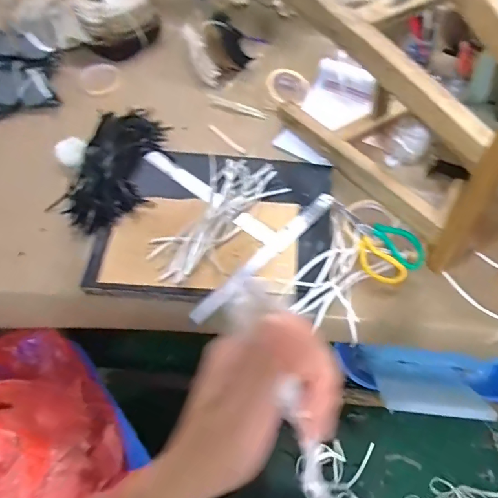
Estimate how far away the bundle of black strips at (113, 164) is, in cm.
80.2
